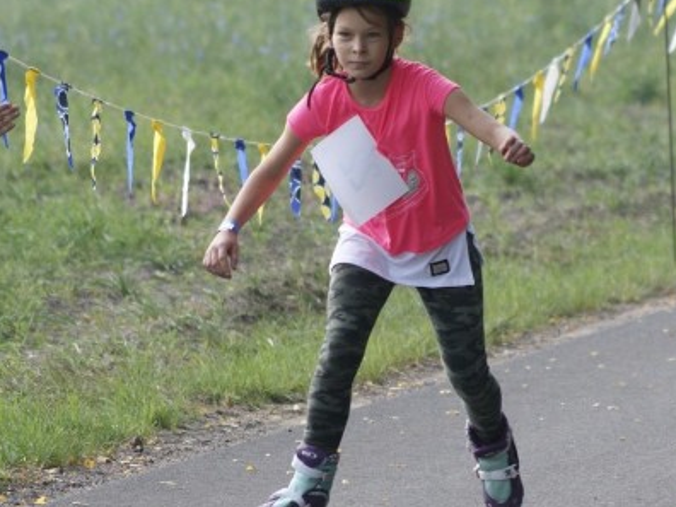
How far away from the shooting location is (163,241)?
22.7 metres

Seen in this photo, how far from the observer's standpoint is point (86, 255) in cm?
2229

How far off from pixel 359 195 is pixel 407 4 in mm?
693

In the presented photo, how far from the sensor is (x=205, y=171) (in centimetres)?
2814

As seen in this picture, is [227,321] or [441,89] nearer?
[441,89]

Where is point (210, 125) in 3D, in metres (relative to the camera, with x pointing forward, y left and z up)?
(31.00, 0.95, 0.95)

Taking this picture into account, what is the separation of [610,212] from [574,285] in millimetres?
5018

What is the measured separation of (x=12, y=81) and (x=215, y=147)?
1933 cm

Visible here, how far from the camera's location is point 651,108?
120ft

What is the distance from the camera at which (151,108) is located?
32.3 m

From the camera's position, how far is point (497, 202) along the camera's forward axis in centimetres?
2700

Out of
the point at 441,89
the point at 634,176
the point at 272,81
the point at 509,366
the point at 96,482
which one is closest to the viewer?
the point at 441,89

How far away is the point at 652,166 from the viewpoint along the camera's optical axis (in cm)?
3002

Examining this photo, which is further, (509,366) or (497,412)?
(509,366)

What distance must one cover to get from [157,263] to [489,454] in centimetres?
955

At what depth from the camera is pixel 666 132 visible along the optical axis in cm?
3291

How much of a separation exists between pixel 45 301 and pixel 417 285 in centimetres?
811

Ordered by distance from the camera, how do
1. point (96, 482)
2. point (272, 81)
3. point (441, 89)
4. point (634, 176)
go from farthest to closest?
point (272, 81) → point (634, 176) → point (96, 482) → point (441, 89)

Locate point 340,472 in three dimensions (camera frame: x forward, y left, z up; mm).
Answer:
(14772, -9, -777)

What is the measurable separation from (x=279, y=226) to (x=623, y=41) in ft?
62.9

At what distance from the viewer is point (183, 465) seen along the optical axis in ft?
48.9

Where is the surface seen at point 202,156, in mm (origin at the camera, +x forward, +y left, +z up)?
(28782, 939, 673)

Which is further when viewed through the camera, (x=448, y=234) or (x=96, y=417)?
(x=96, y=417)
